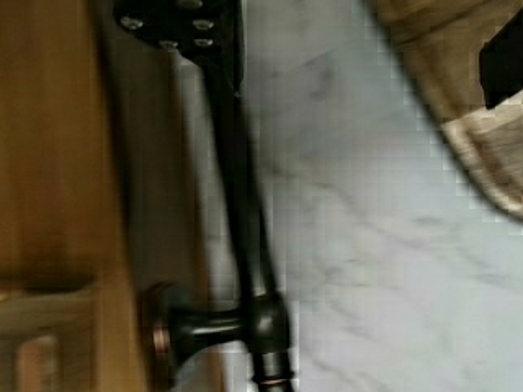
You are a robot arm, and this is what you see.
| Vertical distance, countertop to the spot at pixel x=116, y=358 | 13 centimetres |
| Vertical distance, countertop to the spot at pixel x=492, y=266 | 0 centimetres |
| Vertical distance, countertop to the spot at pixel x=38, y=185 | 13 centimetres |
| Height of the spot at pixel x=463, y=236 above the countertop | 0 centimetres |
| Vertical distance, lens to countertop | 33 centimetres |
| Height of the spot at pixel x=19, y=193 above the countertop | 13 centimetres |
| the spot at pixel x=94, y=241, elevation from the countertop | 13 centimetres |
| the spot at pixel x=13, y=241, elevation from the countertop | 13 centimetres |
